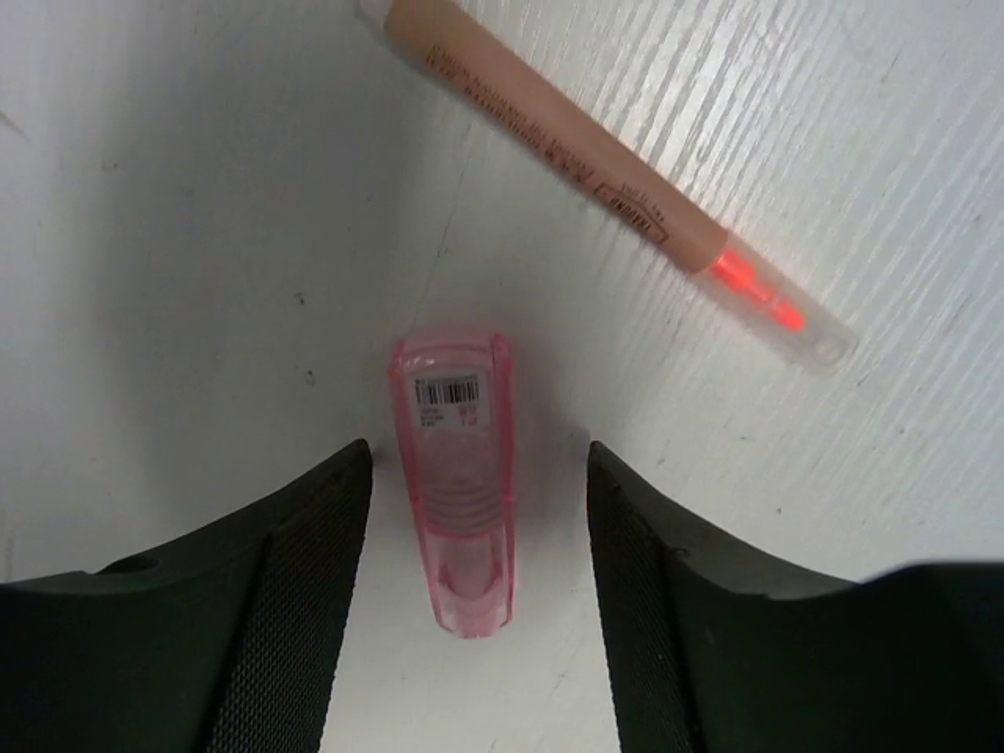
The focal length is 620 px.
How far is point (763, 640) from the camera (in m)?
0.049
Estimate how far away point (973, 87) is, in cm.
11.8
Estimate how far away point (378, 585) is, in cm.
16.6
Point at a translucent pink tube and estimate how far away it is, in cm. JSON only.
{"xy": [455, 485], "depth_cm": 14.3}
